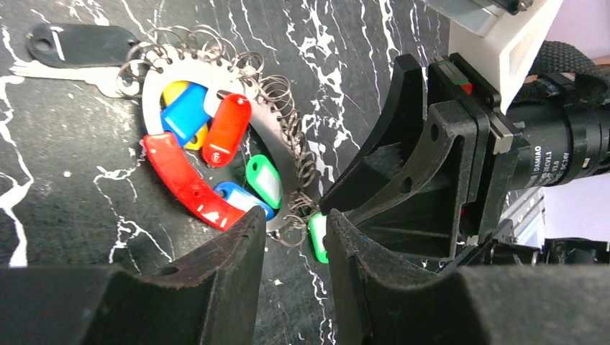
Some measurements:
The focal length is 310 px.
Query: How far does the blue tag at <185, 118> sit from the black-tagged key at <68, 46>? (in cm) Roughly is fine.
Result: My estimate is 6cm.
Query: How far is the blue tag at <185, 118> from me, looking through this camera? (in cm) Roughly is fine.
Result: It's 18cm away.
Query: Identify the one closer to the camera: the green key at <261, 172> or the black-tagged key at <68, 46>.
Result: The black-tagged key is in front.
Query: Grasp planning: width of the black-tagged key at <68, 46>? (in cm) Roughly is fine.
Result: It's about 2cm across.
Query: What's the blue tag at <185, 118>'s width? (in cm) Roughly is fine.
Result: I'd say 2cm.
